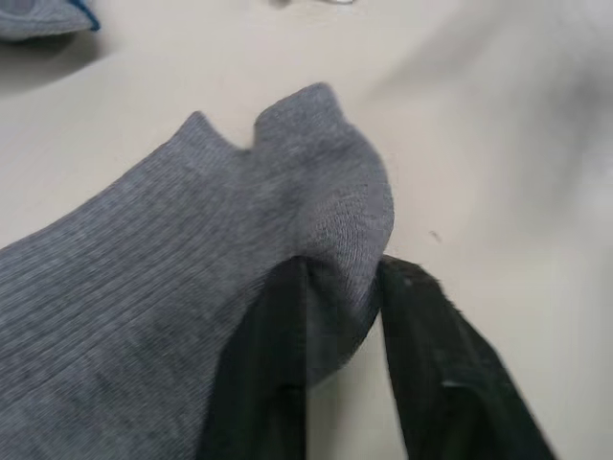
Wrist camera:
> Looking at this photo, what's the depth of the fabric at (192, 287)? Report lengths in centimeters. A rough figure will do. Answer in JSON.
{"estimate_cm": 10}
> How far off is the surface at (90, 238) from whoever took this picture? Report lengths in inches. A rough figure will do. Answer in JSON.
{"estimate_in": 4}
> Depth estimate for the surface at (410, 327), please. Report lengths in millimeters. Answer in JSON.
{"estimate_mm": 69}
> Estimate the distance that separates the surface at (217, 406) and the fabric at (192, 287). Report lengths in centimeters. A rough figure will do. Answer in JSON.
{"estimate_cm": 4}
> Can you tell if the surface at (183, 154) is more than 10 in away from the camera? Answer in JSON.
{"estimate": false}
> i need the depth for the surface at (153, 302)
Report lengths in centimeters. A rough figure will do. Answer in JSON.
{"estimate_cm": 9}
